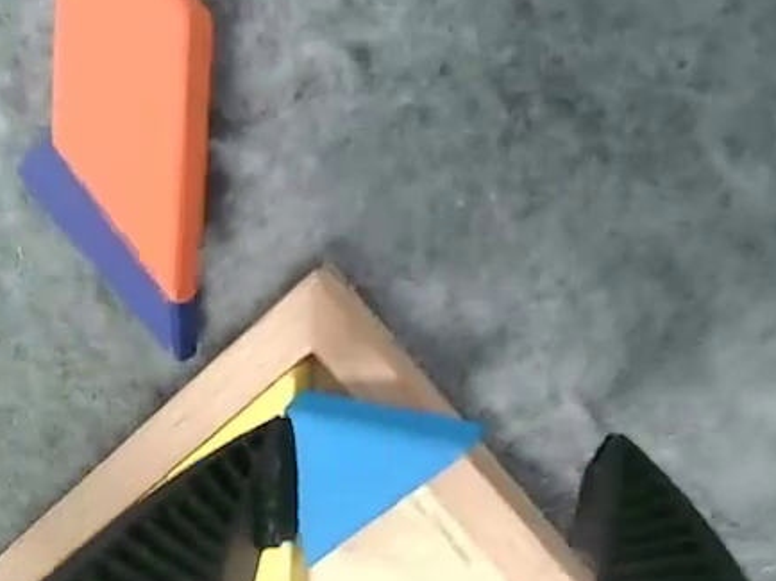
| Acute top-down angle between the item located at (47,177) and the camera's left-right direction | 47° |
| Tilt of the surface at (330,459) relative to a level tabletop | 9° |
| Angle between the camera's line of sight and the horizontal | 68° |
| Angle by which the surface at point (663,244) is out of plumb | 90° |
